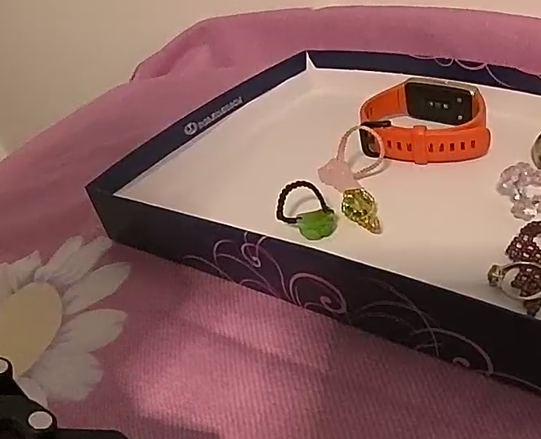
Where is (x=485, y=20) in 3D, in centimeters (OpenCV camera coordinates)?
(14.4, -15.5, 32.5)

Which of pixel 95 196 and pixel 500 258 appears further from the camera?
pixel 95 196

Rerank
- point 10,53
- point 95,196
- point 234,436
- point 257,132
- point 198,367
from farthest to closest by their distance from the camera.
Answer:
point 10,53 → point 257,132 → point 95,196 → point 198,367 → point 234,436

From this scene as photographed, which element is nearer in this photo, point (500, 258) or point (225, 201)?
point (500, 258)

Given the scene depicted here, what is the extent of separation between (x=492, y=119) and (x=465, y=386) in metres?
0.179

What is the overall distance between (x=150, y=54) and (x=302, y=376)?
57.7 cm

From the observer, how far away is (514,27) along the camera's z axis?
1.018 feet

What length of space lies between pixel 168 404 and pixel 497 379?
106 millimetres

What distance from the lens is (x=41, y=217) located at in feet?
1.021

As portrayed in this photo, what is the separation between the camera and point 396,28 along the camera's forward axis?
371 mm

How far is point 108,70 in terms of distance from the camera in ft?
2.335

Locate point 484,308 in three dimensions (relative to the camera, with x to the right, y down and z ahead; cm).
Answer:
(5.4, 2.2, 11.8)

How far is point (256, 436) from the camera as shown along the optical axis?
5.43 inches

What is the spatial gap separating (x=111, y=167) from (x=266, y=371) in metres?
0.148

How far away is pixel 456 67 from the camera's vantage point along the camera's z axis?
0.910 feet

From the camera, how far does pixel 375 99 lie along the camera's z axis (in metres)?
0.271

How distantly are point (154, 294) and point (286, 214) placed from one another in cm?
6.8

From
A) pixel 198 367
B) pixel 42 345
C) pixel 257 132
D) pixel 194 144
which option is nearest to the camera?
pixel 198 367

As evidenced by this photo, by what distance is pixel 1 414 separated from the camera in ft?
0.378

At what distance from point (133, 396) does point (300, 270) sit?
0.073 meters

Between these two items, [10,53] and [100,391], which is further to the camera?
[10,53]

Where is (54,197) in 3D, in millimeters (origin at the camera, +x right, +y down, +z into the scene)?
(-152, -24, 331)

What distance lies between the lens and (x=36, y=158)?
41.9 centimetres
